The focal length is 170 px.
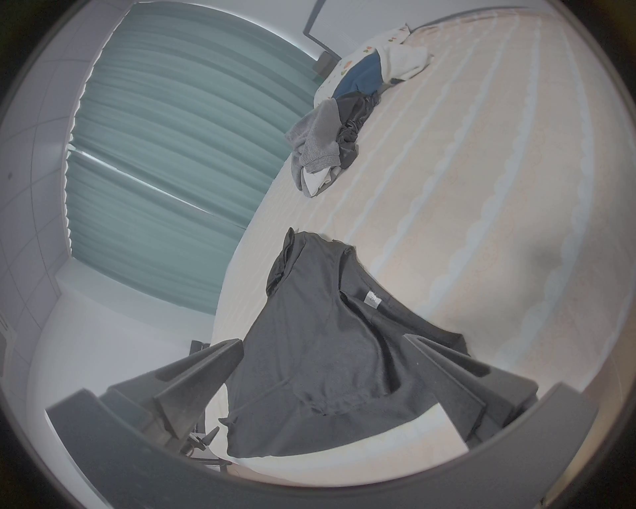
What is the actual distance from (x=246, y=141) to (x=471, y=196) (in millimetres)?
1648

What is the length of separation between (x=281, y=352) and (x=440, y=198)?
1.066ft

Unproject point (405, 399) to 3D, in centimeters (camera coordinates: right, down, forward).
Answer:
(7.3, 12.1, 10.7)

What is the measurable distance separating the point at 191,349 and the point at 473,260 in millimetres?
2802

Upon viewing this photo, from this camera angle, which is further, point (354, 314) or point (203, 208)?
point (203, 208)

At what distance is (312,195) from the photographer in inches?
16.50

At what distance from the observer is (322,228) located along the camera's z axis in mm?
334

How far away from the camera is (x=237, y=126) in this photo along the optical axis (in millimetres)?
1160

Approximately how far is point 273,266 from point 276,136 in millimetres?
1416

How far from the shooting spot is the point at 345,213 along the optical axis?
28.9cm

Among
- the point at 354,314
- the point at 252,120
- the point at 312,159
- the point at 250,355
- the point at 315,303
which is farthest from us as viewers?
the point at 252,120

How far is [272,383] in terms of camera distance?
254 mm

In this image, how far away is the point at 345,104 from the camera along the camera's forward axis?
339 millimetres

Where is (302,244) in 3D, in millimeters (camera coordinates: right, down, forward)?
(-31, -20, 353)

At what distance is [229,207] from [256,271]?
4.183ft

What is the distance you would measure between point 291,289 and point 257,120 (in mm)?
1538

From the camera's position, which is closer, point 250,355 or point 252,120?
point 250,355

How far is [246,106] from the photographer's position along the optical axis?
1079mm

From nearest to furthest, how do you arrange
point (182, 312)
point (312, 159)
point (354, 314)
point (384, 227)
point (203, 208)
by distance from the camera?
point (354, 314) < point (384, 227) < point (312, 159) < point (203, 208) < point (182, 312)

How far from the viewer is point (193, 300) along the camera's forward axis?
7.021ft

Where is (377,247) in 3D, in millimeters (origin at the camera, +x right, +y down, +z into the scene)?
(75, -9, 207)

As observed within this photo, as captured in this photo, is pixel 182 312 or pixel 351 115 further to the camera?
pixel 182 312

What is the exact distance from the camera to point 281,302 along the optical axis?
0.352 m
